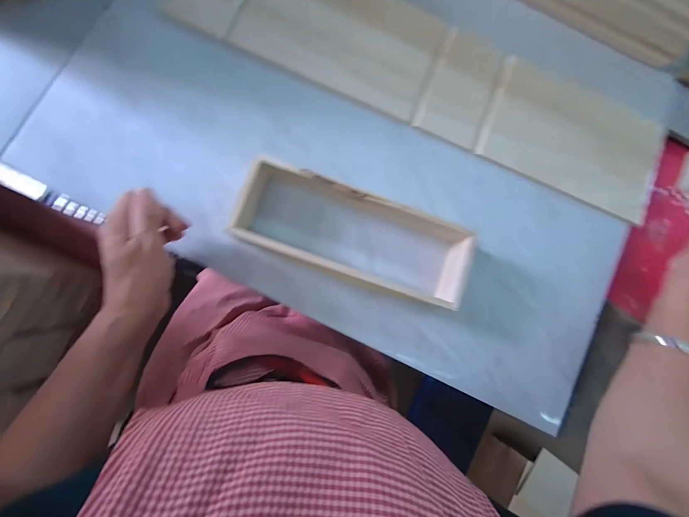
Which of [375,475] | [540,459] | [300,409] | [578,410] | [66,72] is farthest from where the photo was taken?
[540,459]

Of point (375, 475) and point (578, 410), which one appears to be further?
point (578, 410)

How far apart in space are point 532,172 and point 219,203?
1.458ft

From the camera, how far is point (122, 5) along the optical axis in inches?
15.72

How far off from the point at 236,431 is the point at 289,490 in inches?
1.81

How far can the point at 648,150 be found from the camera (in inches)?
17.43

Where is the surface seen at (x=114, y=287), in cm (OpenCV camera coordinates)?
(-20.6, 2.6, 26.4)

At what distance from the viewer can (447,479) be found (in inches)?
7.87

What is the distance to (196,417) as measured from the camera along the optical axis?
188 mm

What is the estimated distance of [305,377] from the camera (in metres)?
0.347

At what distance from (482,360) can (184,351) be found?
397 mm

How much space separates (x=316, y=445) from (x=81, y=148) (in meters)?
0.437

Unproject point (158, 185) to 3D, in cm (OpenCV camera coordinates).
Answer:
(-23.4, -9.2, 37.1)

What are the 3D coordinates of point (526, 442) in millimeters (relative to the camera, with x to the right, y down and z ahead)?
(369, 371, 593)

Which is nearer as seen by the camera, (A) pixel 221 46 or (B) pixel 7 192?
(A) pixel 221 46

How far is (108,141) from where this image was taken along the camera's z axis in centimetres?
36.7

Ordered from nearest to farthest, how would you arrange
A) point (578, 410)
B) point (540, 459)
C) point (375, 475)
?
point (375, 475) < point (578, 410) < point (540, 459)

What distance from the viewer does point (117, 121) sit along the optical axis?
370mm

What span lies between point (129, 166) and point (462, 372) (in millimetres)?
506

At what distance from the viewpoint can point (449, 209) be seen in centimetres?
41.5

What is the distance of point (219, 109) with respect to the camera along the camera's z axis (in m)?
0.396

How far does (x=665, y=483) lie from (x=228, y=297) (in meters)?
0.527
